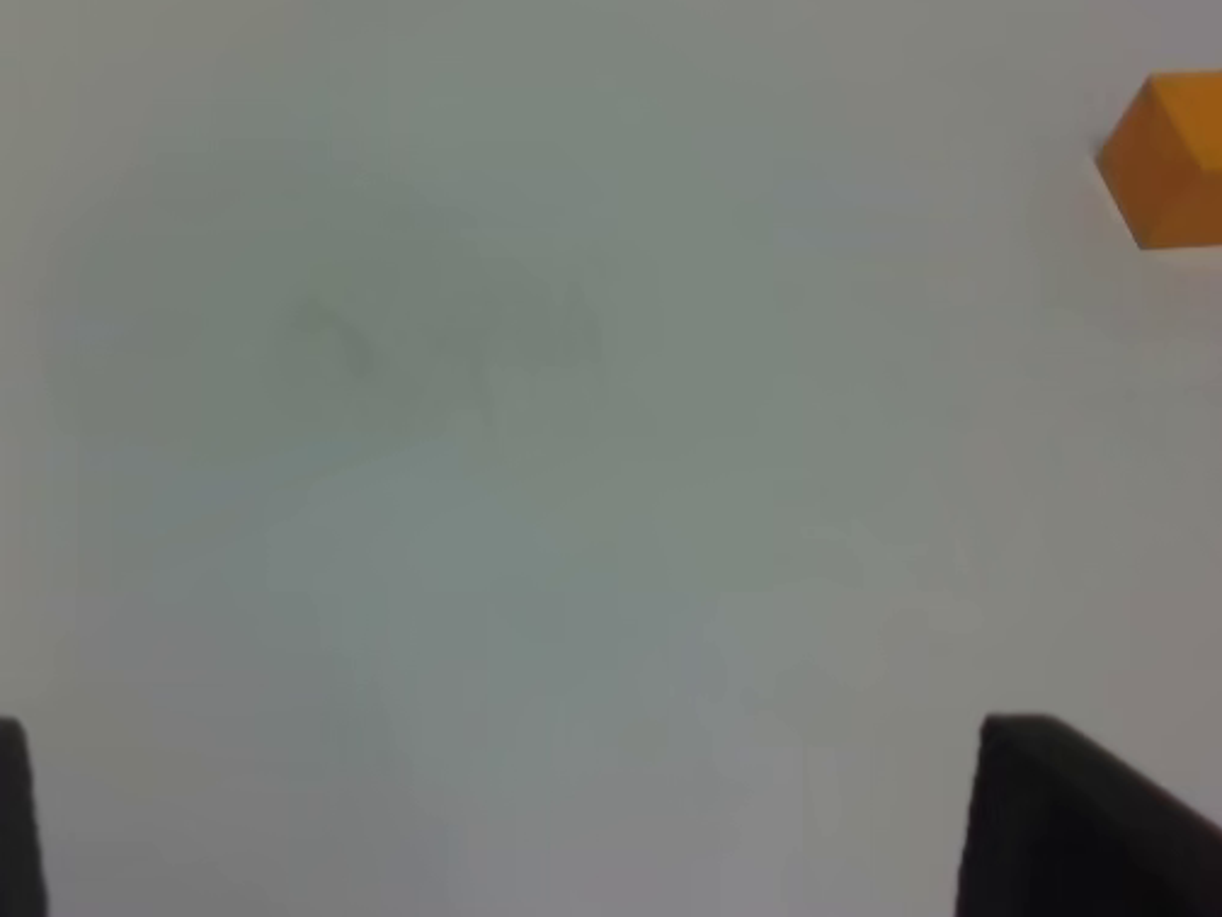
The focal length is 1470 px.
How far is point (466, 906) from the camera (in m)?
0.311
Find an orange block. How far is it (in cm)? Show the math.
Location: (1172, 156)
Edges: (1168, 73), (1168, 246)
Span in pixels = 246 − 73 = 173 px
Real span ≈ 5.1 cm
Distance = focal length × real span / span in pixels = 1470 × 5.1 / 173 = 43.3 cm
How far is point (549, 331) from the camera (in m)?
0.410
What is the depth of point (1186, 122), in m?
0.433
